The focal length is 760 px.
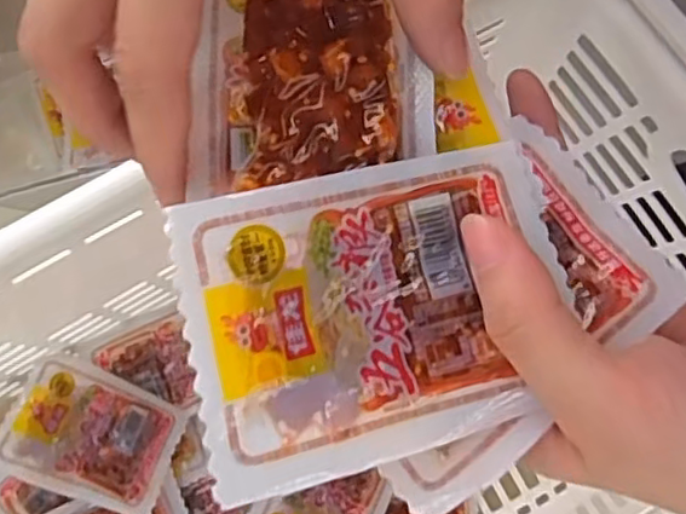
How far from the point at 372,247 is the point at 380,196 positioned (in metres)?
0.013

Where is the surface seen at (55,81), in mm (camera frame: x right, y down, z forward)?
(-71, -44, 183)

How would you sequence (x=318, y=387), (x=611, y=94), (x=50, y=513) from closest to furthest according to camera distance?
1. (x=318, y=387)
2. (x=611, y=94)
3. (x=50, y=513)

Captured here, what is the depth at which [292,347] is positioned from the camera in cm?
18.6

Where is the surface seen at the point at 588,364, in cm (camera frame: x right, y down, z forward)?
(5.5, 2.3, 17.6)

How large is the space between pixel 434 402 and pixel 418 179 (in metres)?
0.054

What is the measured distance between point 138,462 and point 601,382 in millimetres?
325

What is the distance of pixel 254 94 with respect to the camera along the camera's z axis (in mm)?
193

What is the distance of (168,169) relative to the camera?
0.188m

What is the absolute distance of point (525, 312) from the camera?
0.178 m

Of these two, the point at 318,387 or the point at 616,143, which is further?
the point at 616,143

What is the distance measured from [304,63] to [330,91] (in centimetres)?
1.0

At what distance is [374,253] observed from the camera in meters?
0.190

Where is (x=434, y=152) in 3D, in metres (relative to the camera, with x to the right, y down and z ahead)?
(0.025, -0.029, 0.202)

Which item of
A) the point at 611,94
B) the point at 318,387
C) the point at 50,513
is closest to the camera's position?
the point at 318,387

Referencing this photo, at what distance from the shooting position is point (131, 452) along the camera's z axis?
0.440 metres

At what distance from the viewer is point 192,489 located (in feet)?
1.505

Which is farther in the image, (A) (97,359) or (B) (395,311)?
(A) (97,359)

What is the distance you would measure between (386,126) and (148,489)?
306 millimetres

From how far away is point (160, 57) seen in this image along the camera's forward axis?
168mm

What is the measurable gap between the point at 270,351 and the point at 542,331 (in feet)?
0.206

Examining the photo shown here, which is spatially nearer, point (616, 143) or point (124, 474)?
point (616, 143)

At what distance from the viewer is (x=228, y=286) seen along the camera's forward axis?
0.180m
